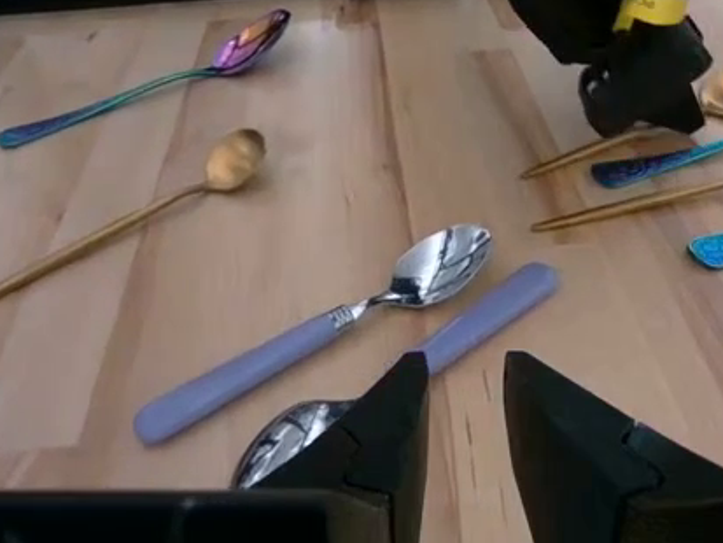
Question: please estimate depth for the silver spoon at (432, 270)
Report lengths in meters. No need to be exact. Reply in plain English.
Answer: Seen from the camera, the silver spoon at (432, 270) lies at a depth of 0.25 metres.

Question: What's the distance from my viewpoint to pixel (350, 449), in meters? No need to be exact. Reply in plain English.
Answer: Measured from the camera, pixel (350, 449) is 0.07 metres away.

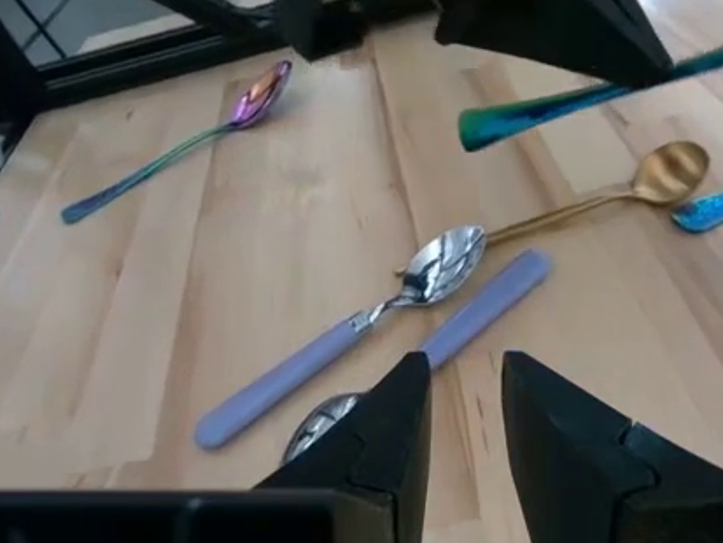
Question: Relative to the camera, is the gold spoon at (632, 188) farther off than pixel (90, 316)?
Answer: no

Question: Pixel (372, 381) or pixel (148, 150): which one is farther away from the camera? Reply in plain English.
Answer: As for pixel (372, 381) and pixel (148, 150), the farther away is pixel (148, 150).

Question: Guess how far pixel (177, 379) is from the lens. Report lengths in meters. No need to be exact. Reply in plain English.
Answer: Pixel (177, 379) is at a depth of 0.30 metres.

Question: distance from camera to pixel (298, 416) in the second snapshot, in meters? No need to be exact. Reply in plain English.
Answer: Seen from the camera, pixel (298, 416) in the second snapshot lies at a depth of 0.26 metres.

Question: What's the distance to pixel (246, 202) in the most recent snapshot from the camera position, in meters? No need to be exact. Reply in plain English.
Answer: From where the picture was taken, pixel (246, 202) in the most recent snapshot is about 0.39 metres away.

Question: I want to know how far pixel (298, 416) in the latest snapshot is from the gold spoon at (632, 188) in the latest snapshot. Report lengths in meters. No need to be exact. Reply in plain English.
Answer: The 3D distance between pixel (298, 416) in the latest snapshot and the gold spoon at (632, 188) in the latest snapshot comes to 0.22 metres.

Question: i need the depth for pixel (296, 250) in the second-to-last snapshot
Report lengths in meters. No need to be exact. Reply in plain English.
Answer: The camera is separated from pixel (296, 250) in the second-to-last snapshot by 0.29 metres.

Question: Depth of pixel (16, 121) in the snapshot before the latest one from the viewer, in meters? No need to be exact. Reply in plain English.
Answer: Pixel (16, 121) in the snapshot before the latest one sits 0.40 metres from the camera.

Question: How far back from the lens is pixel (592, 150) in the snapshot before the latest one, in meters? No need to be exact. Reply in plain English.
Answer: Pixel (592, 150) in the snapshot before the latest one is at a depth of 0.32 metres.

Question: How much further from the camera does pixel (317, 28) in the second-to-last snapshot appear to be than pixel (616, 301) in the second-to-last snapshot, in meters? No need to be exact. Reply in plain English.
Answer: From the camera, pixel (317, 28) in the second-to-last snapshot is more distant than pixel (616, 301) in the second-to-last snapshot by 0.21 metres.

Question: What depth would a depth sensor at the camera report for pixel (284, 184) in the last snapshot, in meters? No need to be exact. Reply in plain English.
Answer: The distance between the camera and pixel (284, 184) in the last snapshot comes out to 0.40 metres.

